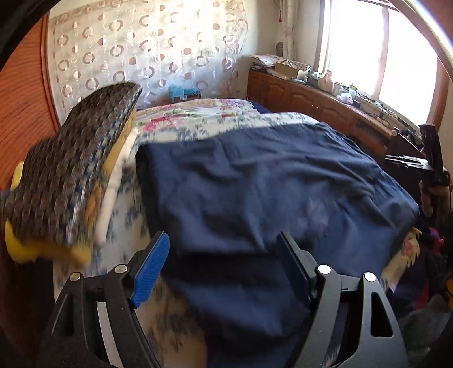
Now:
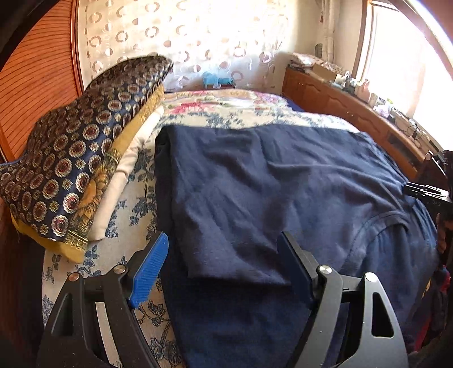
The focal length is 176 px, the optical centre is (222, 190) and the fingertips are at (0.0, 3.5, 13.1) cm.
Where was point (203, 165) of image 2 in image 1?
[177, 173]
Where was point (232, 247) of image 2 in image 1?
[208, 231]
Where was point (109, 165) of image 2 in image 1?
[102, 181]
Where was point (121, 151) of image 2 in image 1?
[110, 169]
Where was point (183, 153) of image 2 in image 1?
[159, 166]
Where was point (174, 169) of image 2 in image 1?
[154, 179]
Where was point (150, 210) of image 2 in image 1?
[140, 214]
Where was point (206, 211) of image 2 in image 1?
[184, 208]
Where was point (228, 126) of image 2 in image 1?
[195, 138]
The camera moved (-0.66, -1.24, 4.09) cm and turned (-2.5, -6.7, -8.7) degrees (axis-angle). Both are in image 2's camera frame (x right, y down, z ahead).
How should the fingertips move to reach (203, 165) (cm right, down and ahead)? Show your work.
In image 1: (177, 173)
Lens distortion: small
Without the rotation = (177, 173) rotated by (2.5, 6.7, 8.7) degrees = (202, 161)
Parallax in y = 161 - 165 = -4 px, too small to triangulate
Depth by eye ≈ 18.3 cm
Right of the camera ≈ -2.1 cm
Down from the camera ≈ -2.7 cm
Offset = (right, down, depth) - fingertips = (-2.1, -2.7, 18.3) - (0.0, 3.5, 13.1) = (-2.1, -6.2, 5.2) cm
Between the fingers? no
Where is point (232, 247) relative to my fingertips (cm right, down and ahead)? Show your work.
In image 1: (208, 231)
Lens distortion: too large to triangulate
Depth by eye ≈ 12.2 cm
Right of the camera = (x - centre x) · depth / focal length = (232 - 222) · 12.2 / 176 = 0.7 cm
Down from the camera = (y - centre y) · depth / focal length = (247 - 190) · 12.2 / 176 = 4.0 cm
Offset = (right, down, depth) - fingertips = (0.7, 4.0, 12.2) - (0.0, 3.5, 13.1) = (0.7, 0.5, -0.9) cm
Between the fingers? yes
